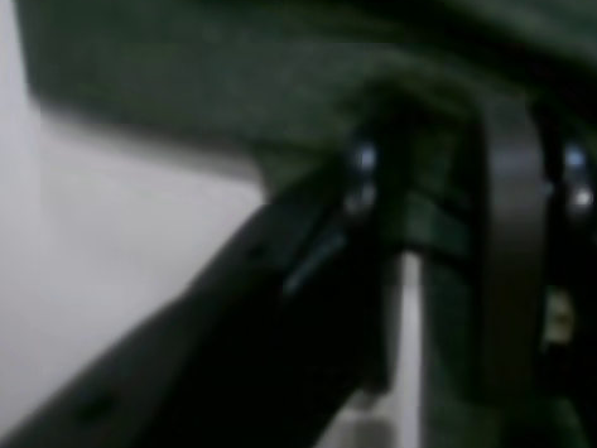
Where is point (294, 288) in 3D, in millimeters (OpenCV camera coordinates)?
(0, 7, 79)

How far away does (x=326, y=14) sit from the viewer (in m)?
0.110

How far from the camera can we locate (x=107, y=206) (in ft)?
0.385

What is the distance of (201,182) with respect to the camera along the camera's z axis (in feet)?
0.373

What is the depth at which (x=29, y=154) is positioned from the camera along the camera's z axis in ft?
0.392

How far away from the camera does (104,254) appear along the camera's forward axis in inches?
4.63

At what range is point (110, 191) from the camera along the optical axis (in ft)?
0.385

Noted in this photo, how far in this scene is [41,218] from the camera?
0.391 feet

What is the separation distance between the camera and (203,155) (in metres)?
0.113

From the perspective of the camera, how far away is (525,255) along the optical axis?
0.085 metres

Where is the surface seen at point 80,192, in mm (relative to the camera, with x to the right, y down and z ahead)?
(-33, -5, 118)

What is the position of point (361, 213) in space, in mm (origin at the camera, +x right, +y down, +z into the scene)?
(8, -1, 89)
